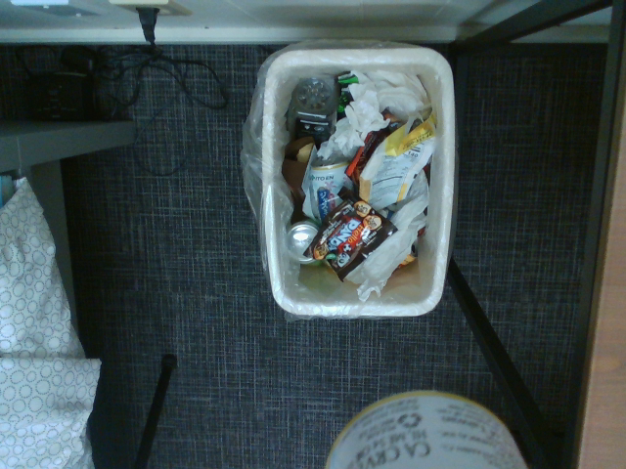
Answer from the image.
(1) Point (133, 290) — depth, in centimeters?
Solution: about 125.2 centimetres
(2) how far away is point (448, 207) from the camera in this shot
(in centimeters)
Solution: about 72.5 centimetres
(3) What depth would a depth sensor at the camera report for point (172, 170), in centimeters?
Solution: about 117.9 centimetres
